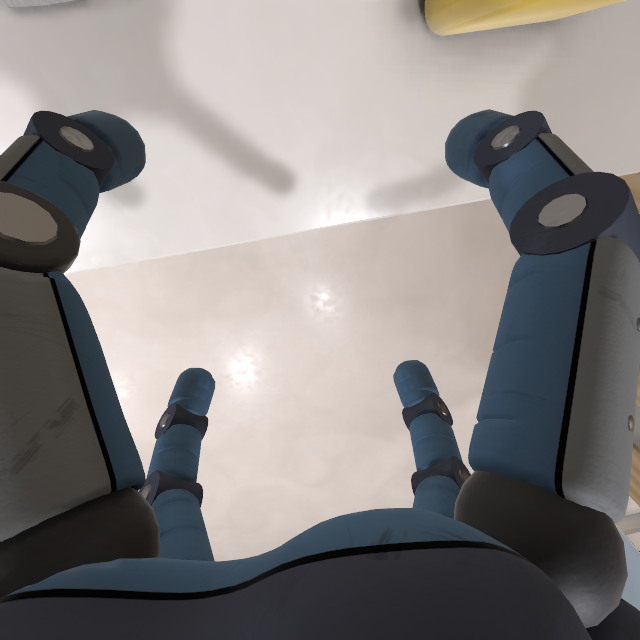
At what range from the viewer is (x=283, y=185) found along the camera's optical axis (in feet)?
0.900

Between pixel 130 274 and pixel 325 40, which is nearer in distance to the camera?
pixel 325 40

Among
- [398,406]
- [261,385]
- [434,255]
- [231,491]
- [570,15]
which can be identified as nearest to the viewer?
[570,15]

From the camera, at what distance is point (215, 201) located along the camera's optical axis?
0.893ft

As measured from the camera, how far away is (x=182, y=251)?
288 mm

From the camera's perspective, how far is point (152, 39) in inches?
8.53

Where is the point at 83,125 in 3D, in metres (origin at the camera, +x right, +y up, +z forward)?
(-0.057, 0.047, 0.083)

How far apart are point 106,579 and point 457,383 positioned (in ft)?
6.257

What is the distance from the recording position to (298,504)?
2104mm

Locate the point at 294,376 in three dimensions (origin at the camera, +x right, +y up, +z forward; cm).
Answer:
(-11.5, -25.5, 157.0)

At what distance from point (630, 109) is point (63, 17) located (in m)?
0.417

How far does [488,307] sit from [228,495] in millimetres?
1682

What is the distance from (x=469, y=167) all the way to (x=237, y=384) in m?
1.536

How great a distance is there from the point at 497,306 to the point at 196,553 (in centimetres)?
168.0

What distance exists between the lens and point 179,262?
1.212 metres

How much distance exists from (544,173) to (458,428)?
2144 millimetres

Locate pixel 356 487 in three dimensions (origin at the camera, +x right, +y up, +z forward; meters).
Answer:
(0.222, -1.018, 2.112)

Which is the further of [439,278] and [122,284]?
[439,278]

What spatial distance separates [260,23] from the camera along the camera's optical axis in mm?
221

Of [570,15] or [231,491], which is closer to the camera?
[570,15]

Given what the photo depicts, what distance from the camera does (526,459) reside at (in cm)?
4.4

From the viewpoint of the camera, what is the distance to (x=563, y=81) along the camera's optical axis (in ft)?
0.881

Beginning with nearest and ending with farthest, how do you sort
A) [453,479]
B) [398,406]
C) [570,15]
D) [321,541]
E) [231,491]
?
[321,541] < [453,479] < [570,15] < [398,406] < [231,491]
